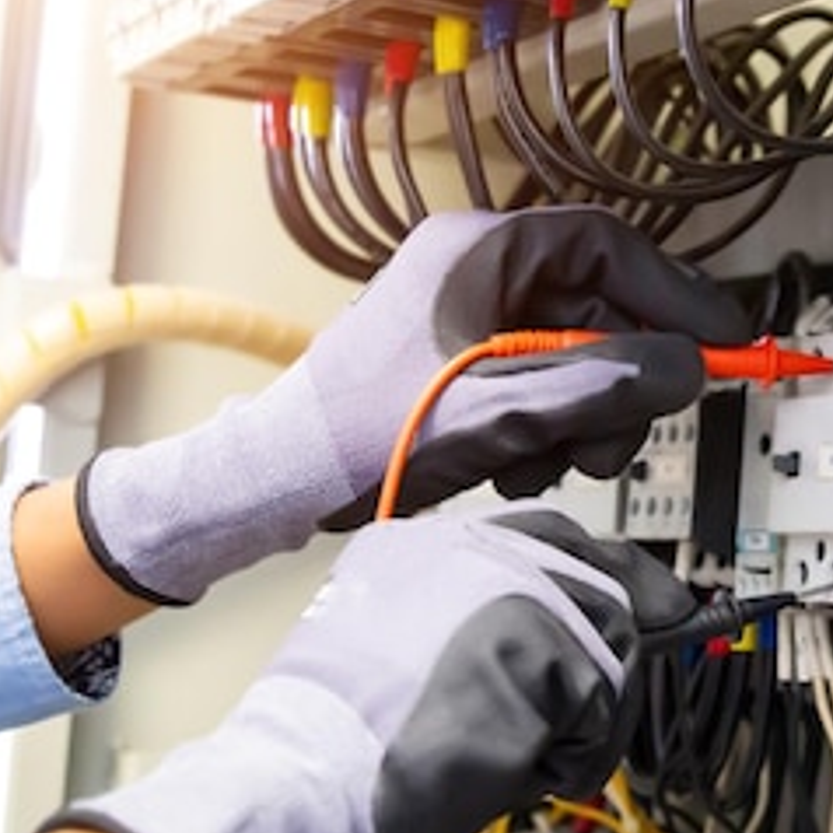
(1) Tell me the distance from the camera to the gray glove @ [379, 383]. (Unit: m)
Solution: 0.929 m
